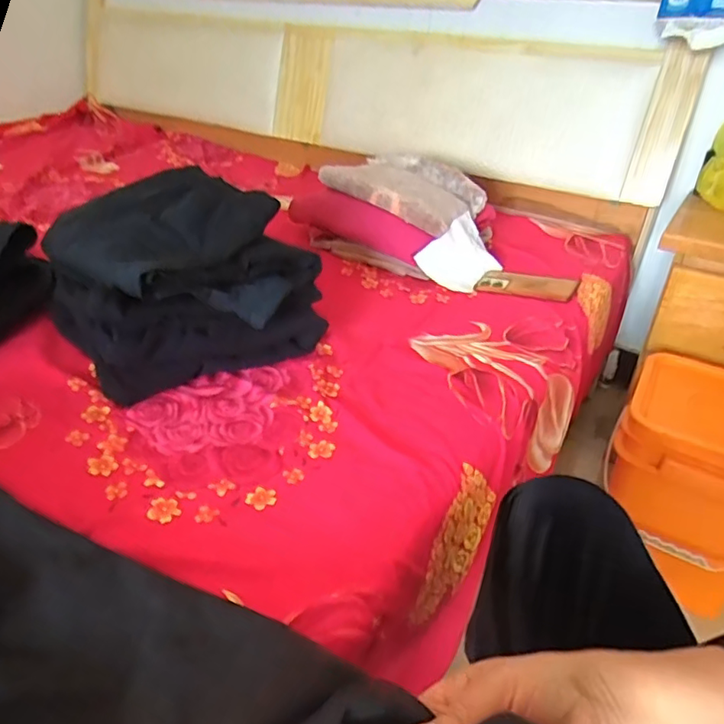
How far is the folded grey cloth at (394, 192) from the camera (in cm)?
112.9
